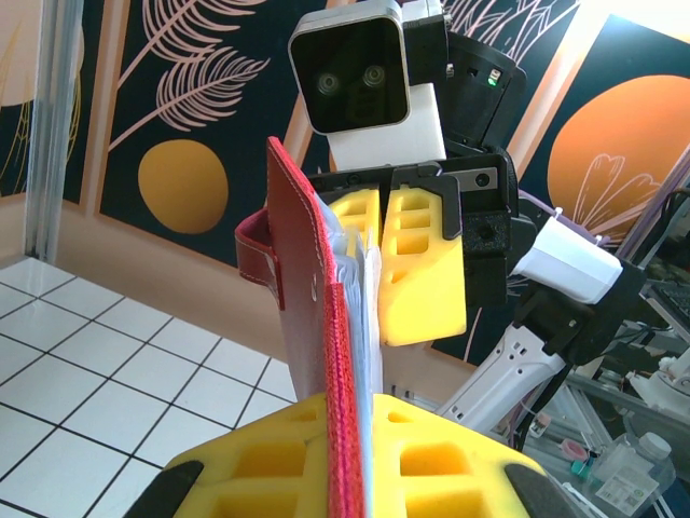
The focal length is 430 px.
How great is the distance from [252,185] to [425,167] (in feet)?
2.09

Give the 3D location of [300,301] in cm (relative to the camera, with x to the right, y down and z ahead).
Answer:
(-1.2, 1.1, 11.6)

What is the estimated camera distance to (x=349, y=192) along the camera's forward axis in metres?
0.18

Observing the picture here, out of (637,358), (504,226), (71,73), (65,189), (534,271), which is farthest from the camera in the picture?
(637,358)

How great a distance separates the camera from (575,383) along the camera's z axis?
1.18 m

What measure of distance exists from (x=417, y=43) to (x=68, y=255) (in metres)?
0.92

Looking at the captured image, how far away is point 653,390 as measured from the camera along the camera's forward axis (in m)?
1.20

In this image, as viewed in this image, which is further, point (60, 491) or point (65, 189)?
point (65, 189)

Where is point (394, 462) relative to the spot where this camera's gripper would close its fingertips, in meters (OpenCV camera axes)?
(0.007, -0.003, -0.028)

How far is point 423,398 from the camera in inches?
34.06

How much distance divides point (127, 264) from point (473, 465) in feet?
3.01

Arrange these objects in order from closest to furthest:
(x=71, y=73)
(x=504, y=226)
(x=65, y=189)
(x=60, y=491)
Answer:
(x=504, y=226)
(x=60, y=491)
(x=71, y=73)
(x=65, y=189)

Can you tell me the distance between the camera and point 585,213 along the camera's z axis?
709 mm

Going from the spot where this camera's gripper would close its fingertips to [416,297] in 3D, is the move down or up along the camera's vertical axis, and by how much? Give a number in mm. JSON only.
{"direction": "up", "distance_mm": 24}

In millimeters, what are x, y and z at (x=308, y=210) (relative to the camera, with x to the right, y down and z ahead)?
(-8, -12, 102)

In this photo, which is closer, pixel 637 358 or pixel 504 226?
pixel 504 226

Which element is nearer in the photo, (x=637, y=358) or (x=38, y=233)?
(x=38, y=233)

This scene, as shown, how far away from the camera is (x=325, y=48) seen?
158 mm

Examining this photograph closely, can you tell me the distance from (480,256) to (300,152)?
0.59 meters

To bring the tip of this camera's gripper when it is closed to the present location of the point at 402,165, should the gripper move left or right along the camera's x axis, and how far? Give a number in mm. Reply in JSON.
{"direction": "right", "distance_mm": 24}

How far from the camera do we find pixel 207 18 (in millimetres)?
681

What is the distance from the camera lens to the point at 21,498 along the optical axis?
452mm

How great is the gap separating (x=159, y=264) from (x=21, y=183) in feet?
0.91

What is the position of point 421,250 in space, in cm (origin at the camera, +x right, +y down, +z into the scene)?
(2.6, -0.3, 14.1)

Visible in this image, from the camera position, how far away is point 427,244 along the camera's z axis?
140 mm

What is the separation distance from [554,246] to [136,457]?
0.54 meters

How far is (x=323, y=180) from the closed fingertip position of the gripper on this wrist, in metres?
0.12
